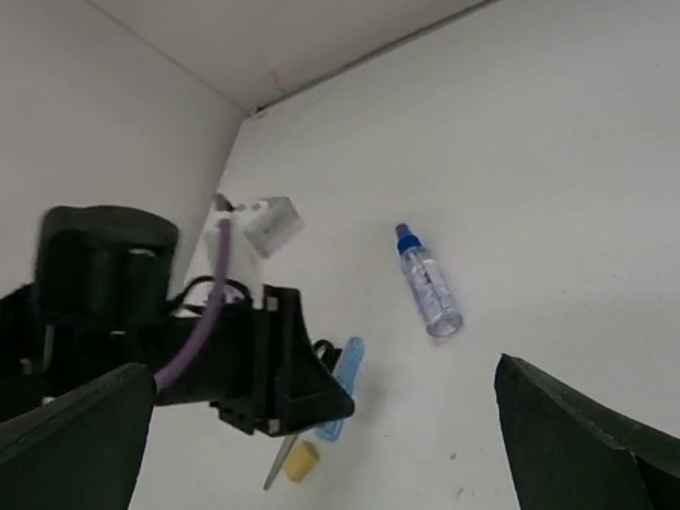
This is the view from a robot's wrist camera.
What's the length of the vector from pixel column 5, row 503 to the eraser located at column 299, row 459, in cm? Around 48.1cm.
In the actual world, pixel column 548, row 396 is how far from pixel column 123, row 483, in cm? Around 9.1cm.
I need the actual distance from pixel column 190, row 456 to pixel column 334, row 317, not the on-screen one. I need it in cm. Around 24.6cm.
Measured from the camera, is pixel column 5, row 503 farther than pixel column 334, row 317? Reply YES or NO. NO.
